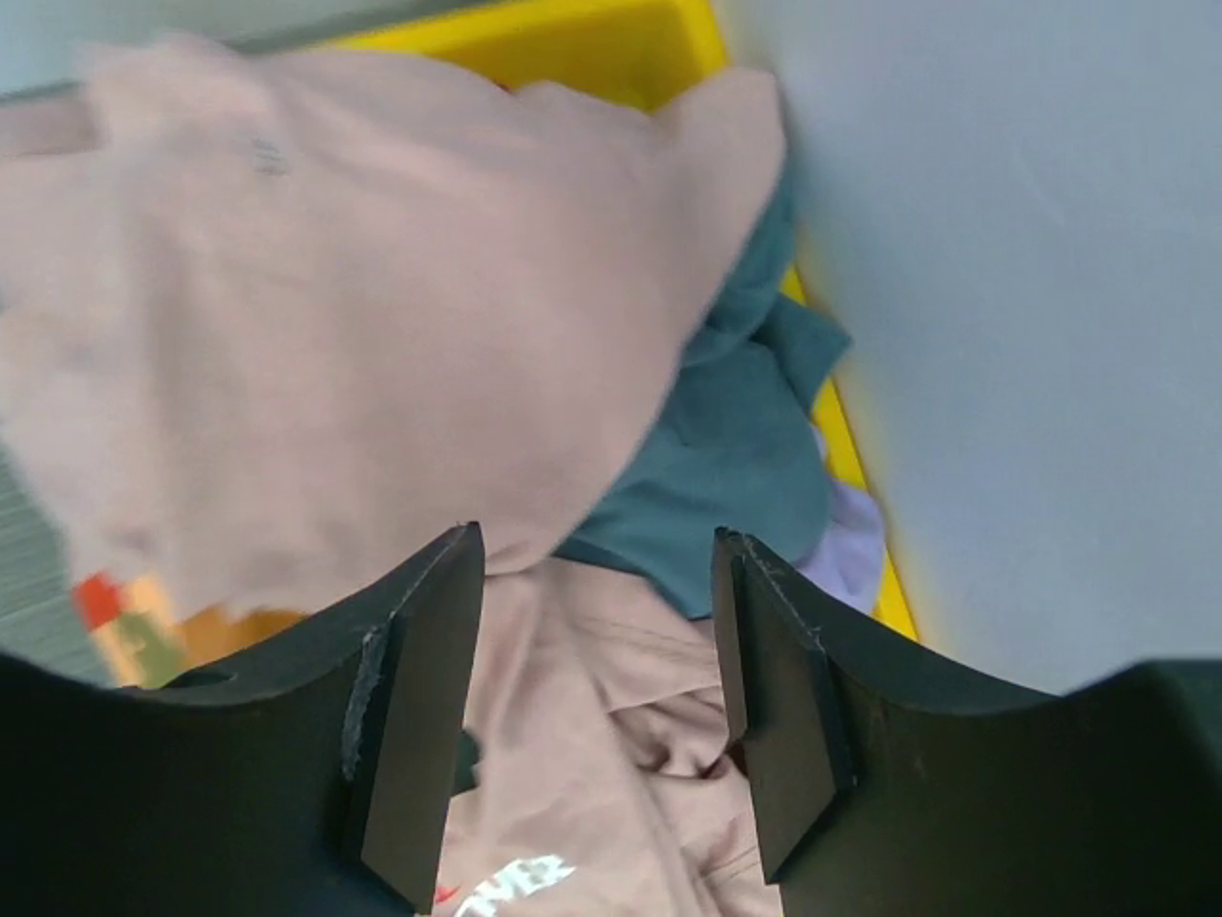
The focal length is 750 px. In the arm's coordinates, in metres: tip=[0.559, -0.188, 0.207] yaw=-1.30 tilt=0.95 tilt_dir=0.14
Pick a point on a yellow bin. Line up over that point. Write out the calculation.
Yellow bin: pixel (573, 42)
Spot straight below the gripper: (563, 536)
Gap right in the image ≈ 0.010 m
Gap up in the image ≈ 0.191 m
Image right, in the arm's axes = (cos(yaw), sin(yaw)) = (cos(-1.30), sin(-1.30)) = (0.267, -0.964)
Image up, in the arm's axes = (-sin(yaw), cos(yaw)) = (0.964, 0.267)
Move = gap right × image right + gap up × image up = 0.010 × (0.267, -0.964) + 0.191 × (0.964, 0.267) = (0.187, 0.041) m
Goal = tip + move = (0.559, -0.188) + (0.187, 0.041) = (0.746, -0.147) m
Distance to move = √(0.187² + 0.041²) = 0.191 m
Lined up to begin with (within 0.02 m)? 0.191 ≥ 0.02, so no
